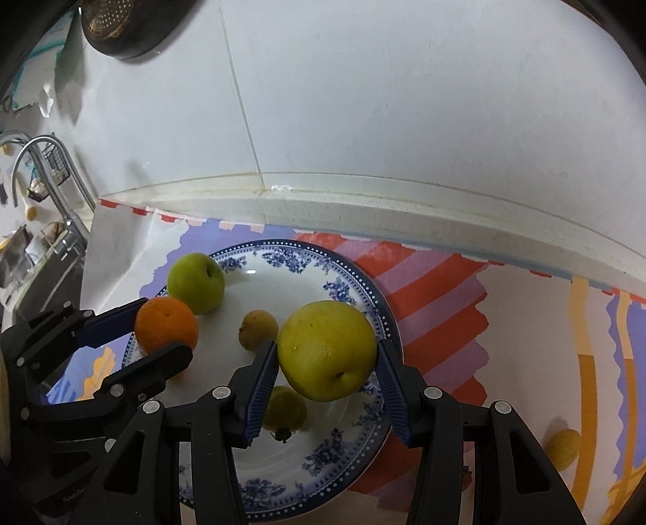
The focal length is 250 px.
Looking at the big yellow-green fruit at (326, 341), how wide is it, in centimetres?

4.4 centimetres

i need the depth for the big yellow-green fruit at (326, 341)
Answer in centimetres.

9.8 centimetres

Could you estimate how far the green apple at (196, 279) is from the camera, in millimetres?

163 millimetres

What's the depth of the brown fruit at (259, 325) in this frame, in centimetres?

15.0 centimetres

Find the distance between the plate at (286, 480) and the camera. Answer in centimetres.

9.8 centimetres

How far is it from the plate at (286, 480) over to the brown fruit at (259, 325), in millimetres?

95 millimetres

